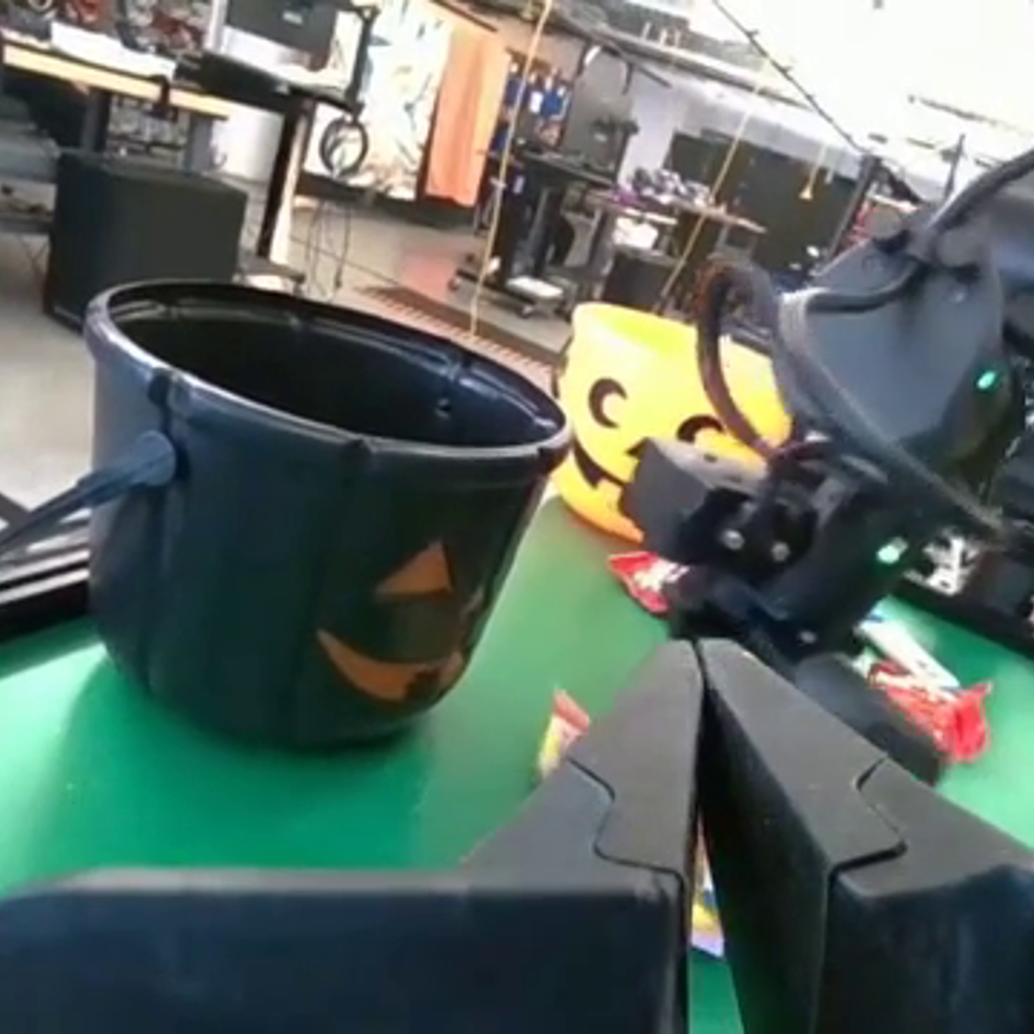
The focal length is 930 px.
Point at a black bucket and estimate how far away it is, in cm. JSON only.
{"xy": [328, 455], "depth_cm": 26.8}
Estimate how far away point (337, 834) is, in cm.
31.4
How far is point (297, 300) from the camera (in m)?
0.411
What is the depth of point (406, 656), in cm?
32.7
